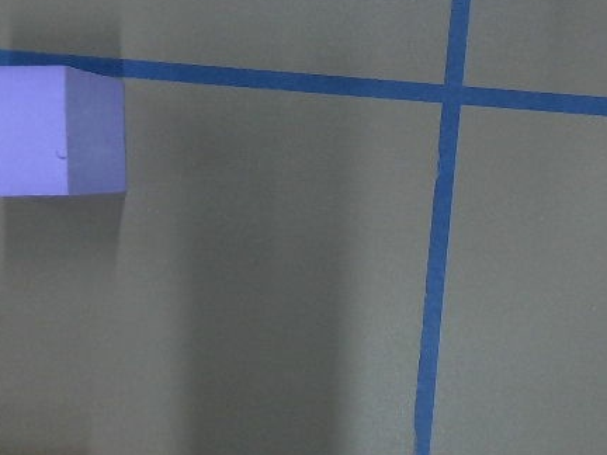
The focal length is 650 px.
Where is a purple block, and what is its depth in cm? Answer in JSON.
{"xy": [33, 131], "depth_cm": 29.9}
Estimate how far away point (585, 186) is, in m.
0.350
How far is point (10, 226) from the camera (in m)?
0.359
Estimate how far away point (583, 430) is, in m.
0.352
